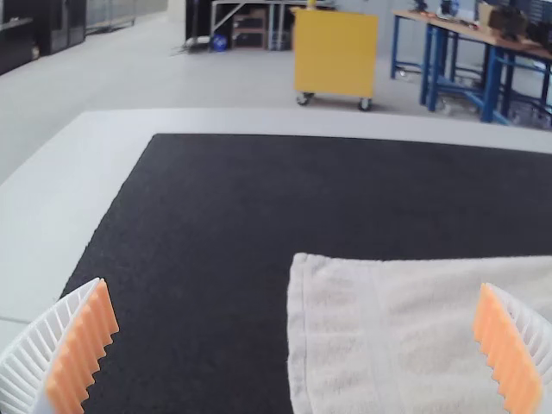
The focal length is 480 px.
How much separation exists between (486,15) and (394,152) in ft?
7.96

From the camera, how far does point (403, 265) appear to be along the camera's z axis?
19.84 inches

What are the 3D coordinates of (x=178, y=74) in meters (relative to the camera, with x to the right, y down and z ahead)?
(-1.112, -1.322, 4.180)

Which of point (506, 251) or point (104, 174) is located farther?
point (104, 174)

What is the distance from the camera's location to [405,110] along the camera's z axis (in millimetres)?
3502

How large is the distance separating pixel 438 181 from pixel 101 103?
3.22 m

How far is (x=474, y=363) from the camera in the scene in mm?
366

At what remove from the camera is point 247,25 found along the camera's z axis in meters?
5.09

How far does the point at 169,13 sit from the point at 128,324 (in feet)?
24.87

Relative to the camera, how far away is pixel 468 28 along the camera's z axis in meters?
3.05

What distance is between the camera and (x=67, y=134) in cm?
86.1

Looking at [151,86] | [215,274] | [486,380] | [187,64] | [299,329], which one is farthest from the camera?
[187,64]

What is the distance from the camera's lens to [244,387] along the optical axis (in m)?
0.34

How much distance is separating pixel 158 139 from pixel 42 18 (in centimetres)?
519.9

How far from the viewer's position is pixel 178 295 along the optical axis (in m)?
0.44

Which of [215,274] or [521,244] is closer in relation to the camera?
[215,274]

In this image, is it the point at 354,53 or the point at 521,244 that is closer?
the point at 521,244

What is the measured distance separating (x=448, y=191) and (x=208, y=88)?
10.918 ft

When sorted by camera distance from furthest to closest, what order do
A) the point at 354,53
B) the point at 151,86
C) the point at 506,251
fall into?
the point at 151,86 > the point at 354,53 > the point at 506,251

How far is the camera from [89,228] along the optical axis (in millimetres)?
536

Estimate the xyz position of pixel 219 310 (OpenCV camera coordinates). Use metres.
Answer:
(-0.071, 0.086, 0.422)

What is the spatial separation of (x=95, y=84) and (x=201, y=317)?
413.2 centimetres

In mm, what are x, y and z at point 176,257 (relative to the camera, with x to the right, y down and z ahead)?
(-129, 45, 494)
